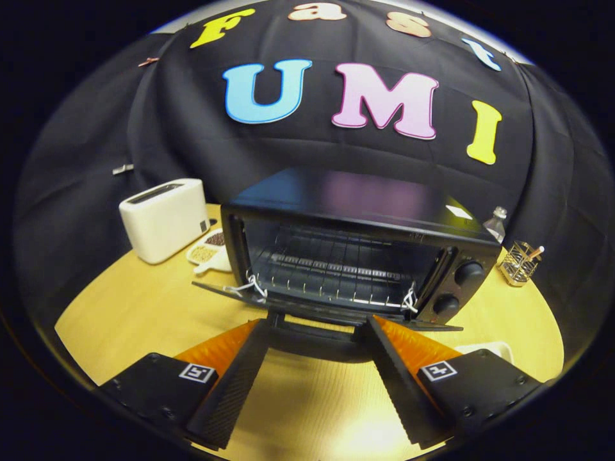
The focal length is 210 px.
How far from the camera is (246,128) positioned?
0.653 m

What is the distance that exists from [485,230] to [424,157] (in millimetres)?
554

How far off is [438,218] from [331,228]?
129 millimetres

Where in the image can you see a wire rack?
(337, 269)

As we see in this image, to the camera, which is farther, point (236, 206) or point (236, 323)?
point (236, 323)

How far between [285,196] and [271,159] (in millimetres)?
526

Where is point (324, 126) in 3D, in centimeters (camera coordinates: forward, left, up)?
(62.5, -5.3, 40.3)

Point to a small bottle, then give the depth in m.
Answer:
(495, 225), 0.312 m

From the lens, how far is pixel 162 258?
0.401 m

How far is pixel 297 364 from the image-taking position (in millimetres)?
218

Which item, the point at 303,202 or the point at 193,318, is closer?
the point at 303,202

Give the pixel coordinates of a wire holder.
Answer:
(519, 260)

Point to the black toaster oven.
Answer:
[350,246]

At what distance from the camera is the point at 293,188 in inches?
10.85

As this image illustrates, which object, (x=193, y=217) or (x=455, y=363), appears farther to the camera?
(x=193, y=217)

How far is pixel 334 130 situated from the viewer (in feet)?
2.061

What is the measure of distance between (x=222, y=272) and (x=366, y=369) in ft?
1.078

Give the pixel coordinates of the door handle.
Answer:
(318, 342)

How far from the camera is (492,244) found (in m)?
0.167

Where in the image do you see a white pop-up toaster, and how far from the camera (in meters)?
(164, 218), 0.379 meters

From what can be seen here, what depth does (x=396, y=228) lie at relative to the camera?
188 millimetres

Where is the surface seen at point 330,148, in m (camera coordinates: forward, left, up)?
(0.660, -0.074, 0.321)

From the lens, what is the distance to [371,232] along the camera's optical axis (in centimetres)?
19.4
